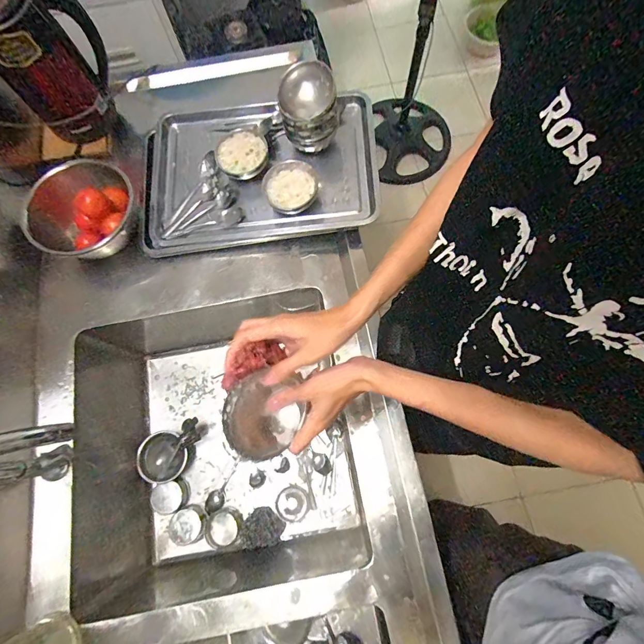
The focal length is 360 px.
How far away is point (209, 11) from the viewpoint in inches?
43.15

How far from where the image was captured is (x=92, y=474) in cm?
85.5

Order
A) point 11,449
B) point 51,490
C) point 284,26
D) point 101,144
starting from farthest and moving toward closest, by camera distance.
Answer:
point 284,26 > point 101,144 > point 51,490 > point 11,449

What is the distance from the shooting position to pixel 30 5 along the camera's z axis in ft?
2.049

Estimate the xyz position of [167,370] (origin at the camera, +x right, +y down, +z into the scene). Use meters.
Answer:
(-0.420, 0.133, 0.984)

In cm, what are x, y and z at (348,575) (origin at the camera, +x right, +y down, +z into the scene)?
(4.3, 41.6, 59.3)

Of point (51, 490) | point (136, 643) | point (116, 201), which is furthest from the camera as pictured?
point (116, 201)

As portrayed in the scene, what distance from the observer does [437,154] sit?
6.057 ft

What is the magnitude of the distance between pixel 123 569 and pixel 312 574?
47.9 cm

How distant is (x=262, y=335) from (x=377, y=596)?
1.598ft

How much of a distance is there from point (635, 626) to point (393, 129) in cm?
185.3

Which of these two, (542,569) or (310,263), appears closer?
(542,569)

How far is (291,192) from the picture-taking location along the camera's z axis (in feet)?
2.368

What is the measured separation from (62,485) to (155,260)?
1.493 feet

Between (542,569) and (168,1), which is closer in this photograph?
(542,569)

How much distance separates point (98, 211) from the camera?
0.741 meters

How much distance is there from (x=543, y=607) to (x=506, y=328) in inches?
14.51

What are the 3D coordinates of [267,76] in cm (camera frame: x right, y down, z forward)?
(-14.1, -64.0, 94.3)

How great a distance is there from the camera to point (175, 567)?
834 millimetres

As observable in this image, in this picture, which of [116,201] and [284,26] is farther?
[284,26]

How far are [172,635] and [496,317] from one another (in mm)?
675

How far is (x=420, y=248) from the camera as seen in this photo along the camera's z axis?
0.421m

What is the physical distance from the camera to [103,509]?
844mm
